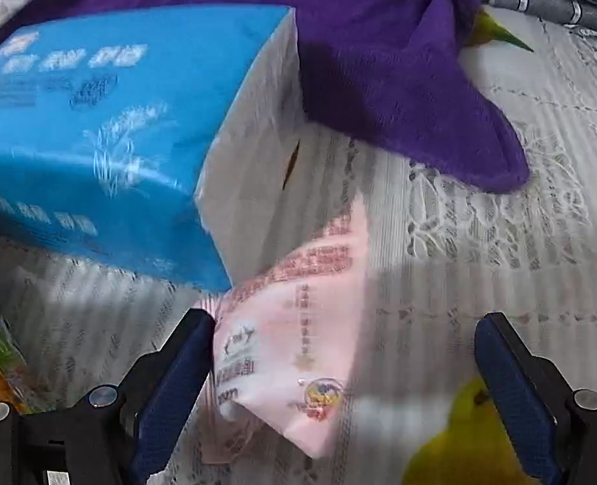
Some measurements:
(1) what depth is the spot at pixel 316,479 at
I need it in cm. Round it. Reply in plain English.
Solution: The distance between the lens and the spot at pixel 316,479 is 10 centimetres.
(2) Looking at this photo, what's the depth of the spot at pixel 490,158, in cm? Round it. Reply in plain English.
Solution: The distance between the lens and the spot at pixel 490,158 is 14 centimetres.
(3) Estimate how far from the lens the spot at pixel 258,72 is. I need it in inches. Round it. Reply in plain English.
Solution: The camera sees the spot at pixel 258,72 at a depth of 4 inches.
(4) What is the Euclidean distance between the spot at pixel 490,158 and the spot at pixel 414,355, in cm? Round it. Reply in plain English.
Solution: The spot at pixel 414,355 lies at a distance from the spot at pixel 490,158 of about 8 centimetres.
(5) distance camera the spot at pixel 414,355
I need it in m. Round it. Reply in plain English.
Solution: The distance between the lens and the spot at pixel 414,355 is 0.11 metres.
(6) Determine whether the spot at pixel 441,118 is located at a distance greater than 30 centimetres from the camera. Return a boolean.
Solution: False
